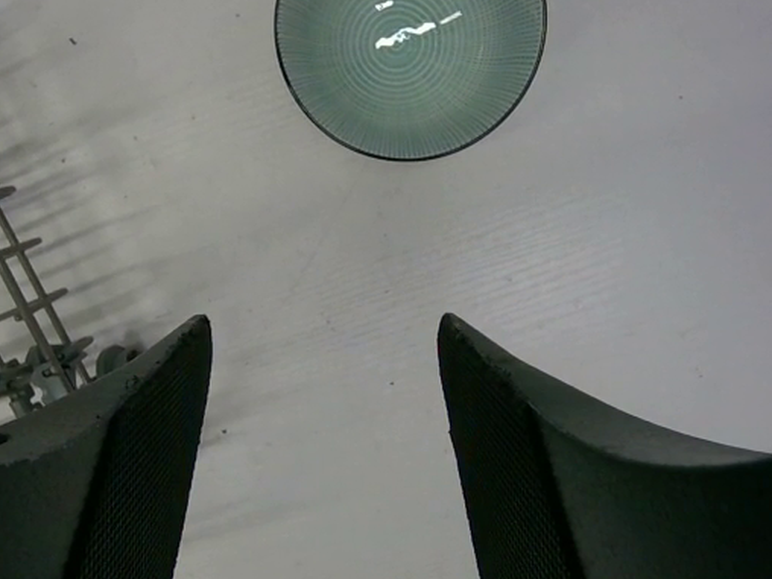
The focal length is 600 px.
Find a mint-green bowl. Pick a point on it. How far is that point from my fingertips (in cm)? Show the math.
Where the fingertips would meet: pixel (325, 314), depth ≈ 14.9 cm
Mint-green bowl: pixel (411, 18), depth ≈ 28.8 cm
Ahead = object depth - fingertip depth = 28.8 - 14.9 = 13.9 cm
Right of the fingertips ≈ 4.0 cm
Down from the fingertips ≈ -12.6 cm
Total distance = √(ahead² + right² + down²) = √(13.9² + 4.0² + (-12.6)²) = 19.2 cm
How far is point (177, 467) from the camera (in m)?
0.116
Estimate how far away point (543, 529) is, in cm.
8.2
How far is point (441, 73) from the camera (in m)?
0.288
